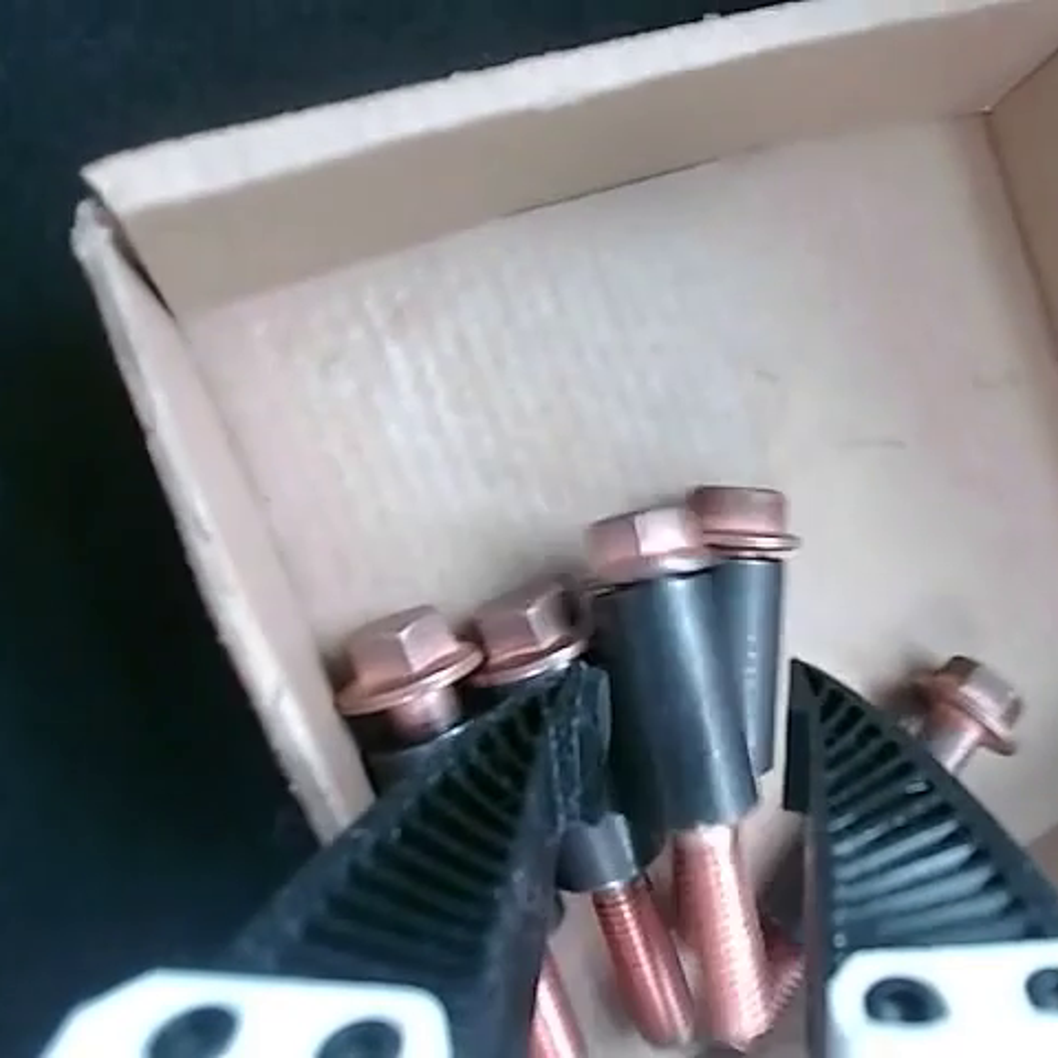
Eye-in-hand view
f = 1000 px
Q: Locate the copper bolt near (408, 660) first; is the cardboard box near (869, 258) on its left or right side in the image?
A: Right.
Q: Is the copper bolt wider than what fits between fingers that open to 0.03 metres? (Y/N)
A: N.
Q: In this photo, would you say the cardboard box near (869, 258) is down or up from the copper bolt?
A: Up.
